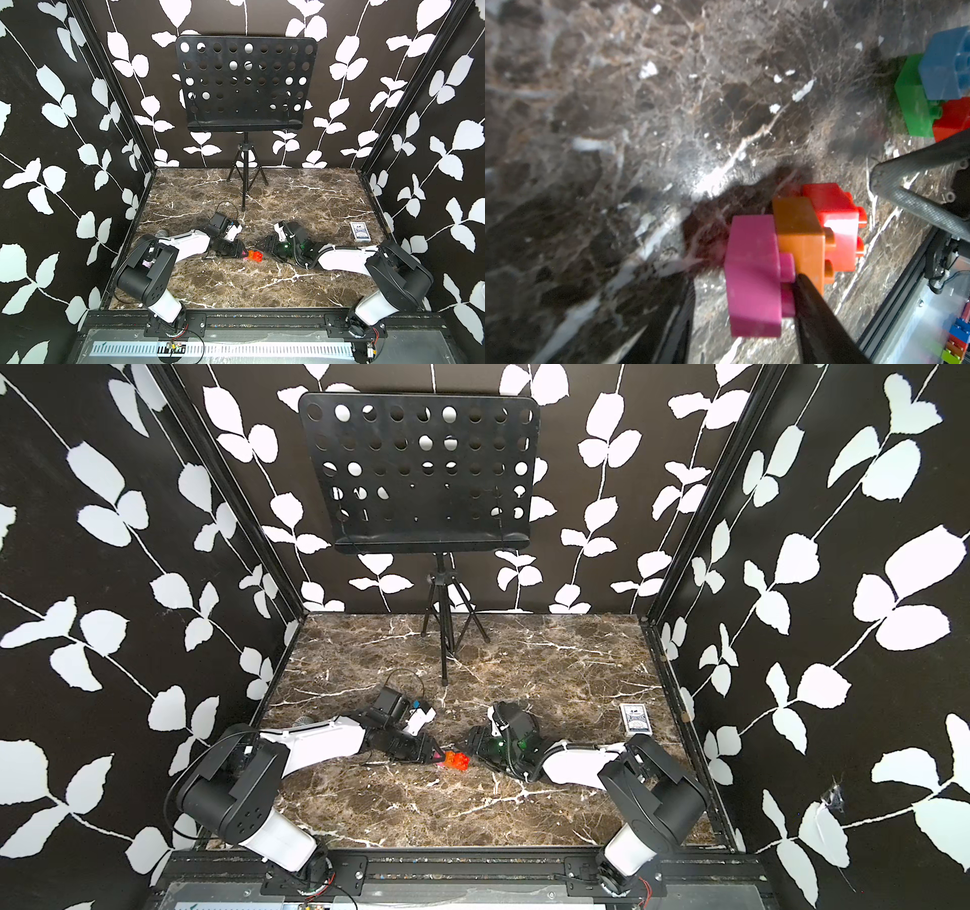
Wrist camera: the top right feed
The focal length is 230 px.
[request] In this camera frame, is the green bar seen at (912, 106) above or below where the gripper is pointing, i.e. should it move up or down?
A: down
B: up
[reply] B
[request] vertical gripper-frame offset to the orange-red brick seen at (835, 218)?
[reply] up 0.6 inches
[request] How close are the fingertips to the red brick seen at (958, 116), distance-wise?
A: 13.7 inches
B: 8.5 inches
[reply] B
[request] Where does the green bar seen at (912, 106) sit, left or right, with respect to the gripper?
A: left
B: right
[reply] B
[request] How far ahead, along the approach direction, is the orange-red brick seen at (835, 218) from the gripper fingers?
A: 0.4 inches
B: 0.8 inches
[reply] B
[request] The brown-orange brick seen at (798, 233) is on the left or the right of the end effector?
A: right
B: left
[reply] A
